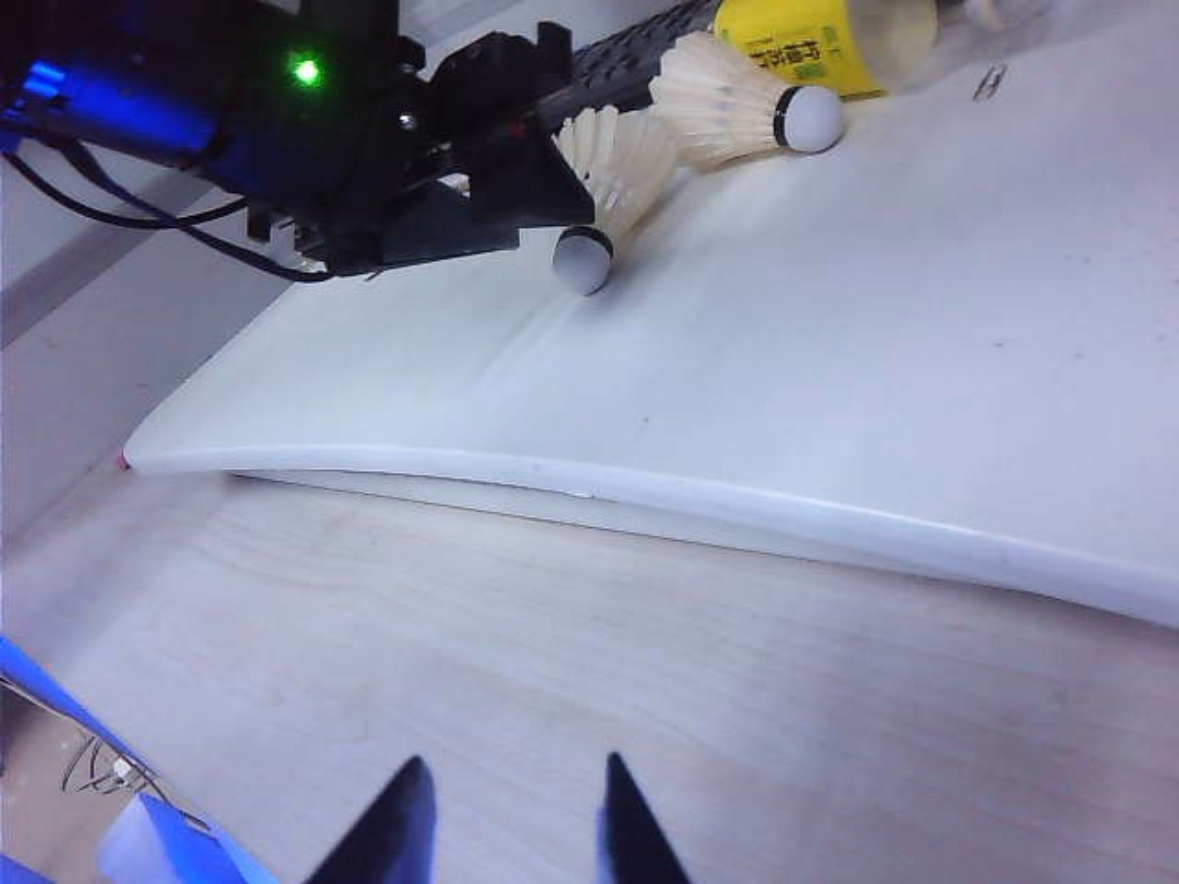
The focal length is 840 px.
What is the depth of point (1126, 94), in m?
0.286
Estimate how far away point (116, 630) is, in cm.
50.1
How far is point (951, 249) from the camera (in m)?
0.272
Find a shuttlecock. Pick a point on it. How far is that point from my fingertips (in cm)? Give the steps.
Where the fingertips would meet: at (521, 765), depth ≈ 9.6 cm
Shuttlecock: at (726, 109), depth ≈ 37.7 cm
Ahead = object depth - fingertip depth = 37.7 - 9.6 = 28.1 cm
Right of the fingertips ≈ 6.6 cm
Down from the fingertips ≈ -18.5 cm
Total distance = sqrt(ahead^2 + right^2 + down^2) = sqrt(28.1^2 + 6.6^2 + (-18.5)^2) = 34.3 cm
